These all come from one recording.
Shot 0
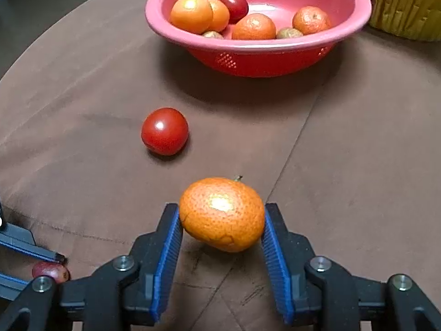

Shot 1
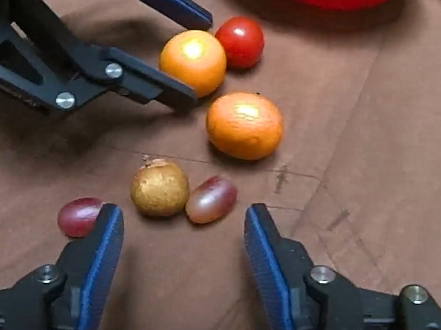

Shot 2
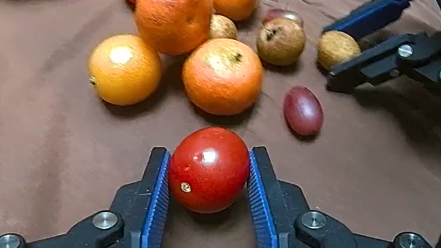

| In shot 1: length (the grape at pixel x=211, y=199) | 1.0 inches |
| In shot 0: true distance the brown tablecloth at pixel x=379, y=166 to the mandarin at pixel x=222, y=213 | 4.8 inches |
